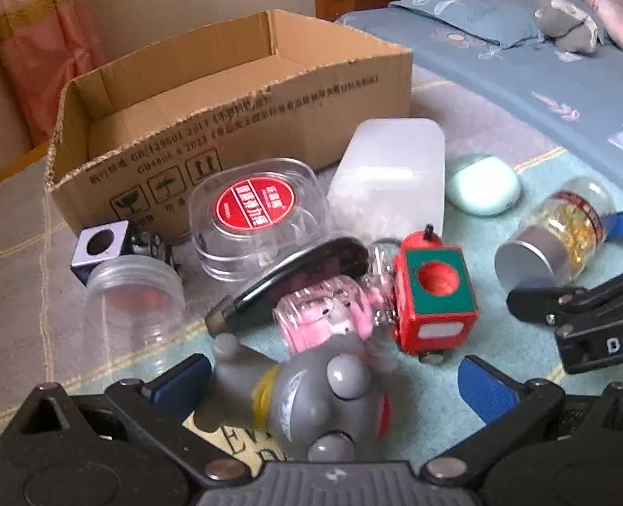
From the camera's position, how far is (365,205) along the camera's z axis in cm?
20.2

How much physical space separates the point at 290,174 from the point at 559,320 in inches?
6.28

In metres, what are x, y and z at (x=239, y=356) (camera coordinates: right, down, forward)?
(-0.028, 0.039, 0.138)

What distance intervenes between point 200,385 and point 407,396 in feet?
0.30

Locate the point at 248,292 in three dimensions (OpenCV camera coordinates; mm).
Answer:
(-29, 18, 170)

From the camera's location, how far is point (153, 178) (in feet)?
0.65

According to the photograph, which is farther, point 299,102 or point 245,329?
point 299,102

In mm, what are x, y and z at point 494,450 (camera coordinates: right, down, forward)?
(35, 39, 60)

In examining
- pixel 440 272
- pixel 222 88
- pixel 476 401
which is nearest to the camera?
pixel 476 401

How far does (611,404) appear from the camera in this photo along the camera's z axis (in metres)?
0.07

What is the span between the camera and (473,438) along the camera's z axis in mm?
65

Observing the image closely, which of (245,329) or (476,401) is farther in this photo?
(245,329)

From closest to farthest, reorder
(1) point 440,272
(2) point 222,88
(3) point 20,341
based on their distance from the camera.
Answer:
(1) point 440,272 → (3) point 20,341 → (2) point 222,88

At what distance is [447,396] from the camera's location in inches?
6.25

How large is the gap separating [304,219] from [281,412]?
98mm

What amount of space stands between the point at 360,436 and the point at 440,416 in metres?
0.05

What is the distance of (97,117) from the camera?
0.36 metres

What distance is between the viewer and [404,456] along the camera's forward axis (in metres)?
0.14

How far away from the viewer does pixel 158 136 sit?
18.3 centimetres

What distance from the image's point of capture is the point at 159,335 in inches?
7.62

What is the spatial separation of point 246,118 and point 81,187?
10.1 centimetres

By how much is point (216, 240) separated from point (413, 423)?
127 mm

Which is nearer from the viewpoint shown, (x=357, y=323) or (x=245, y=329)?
(x=357, y=323)
